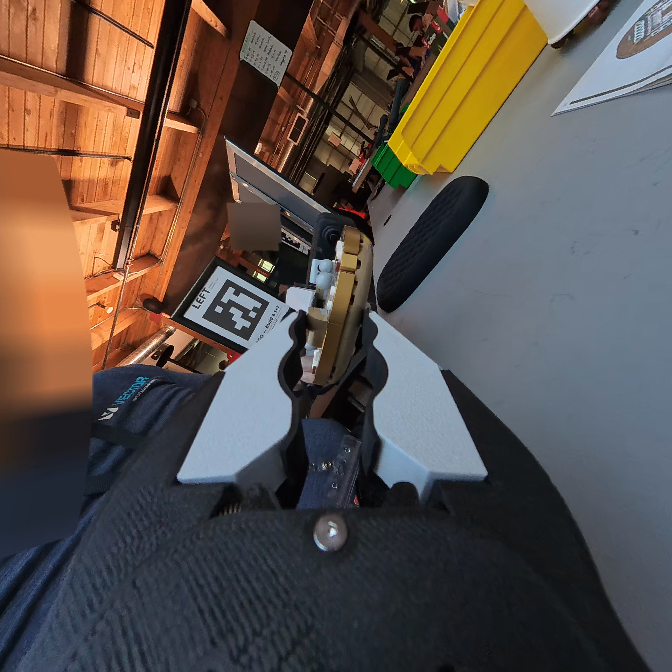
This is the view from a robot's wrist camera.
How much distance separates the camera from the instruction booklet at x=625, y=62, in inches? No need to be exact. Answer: Around 8 in.
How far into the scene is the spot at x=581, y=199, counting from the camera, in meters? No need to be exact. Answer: About 0.18 m from the camera.
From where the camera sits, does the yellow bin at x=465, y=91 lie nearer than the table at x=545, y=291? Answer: No.
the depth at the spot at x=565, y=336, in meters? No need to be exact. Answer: Depth: 0.14 m.
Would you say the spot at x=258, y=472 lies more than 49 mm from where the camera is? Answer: Yes.
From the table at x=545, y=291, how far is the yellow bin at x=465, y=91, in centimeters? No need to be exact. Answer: I'd say 37 cm.
